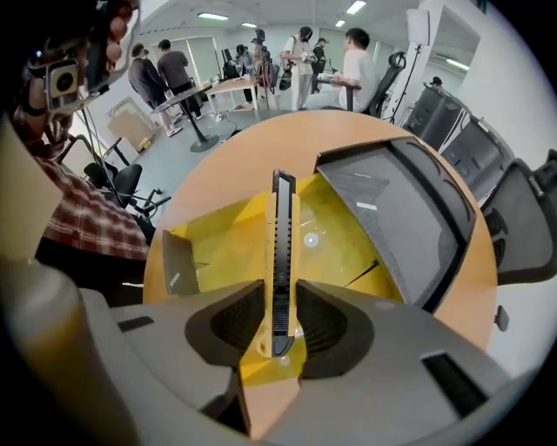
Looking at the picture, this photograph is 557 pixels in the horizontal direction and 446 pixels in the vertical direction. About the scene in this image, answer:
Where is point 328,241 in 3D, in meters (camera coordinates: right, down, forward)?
(0.069, 0.032, 0.177)

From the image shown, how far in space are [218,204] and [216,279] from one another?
0.12 metres

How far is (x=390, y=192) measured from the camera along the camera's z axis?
0.14 meters

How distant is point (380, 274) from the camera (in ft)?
0.50

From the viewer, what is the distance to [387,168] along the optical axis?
156 millimetres

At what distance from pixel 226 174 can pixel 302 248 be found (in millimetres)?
202

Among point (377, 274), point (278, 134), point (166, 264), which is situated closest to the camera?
point (166, 264)

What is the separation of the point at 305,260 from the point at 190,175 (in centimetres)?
29.3

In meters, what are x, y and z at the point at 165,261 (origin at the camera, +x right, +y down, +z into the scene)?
(-0.132, 0.050, 0.120)

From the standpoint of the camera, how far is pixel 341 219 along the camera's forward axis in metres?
0.19

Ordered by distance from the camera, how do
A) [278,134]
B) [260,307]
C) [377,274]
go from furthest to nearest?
1. [278,134]
2. [377,274]
3. [260,307]

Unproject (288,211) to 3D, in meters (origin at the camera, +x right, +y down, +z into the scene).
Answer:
(0.008, -0.006, 0.109)

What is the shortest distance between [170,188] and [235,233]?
1.53m

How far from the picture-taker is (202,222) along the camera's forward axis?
0.527ft

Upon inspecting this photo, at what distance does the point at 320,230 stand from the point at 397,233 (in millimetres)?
99

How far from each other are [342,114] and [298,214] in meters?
0.48

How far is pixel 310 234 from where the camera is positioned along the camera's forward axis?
182 mm

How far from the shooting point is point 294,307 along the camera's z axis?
10.0 centimetres

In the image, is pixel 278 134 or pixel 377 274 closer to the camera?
pixel 377 274

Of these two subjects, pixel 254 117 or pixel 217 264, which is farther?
pixel 254 117

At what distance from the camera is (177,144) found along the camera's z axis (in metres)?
1.55

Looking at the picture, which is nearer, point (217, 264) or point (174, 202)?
point (217, 264)

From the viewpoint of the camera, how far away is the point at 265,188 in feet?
0.75
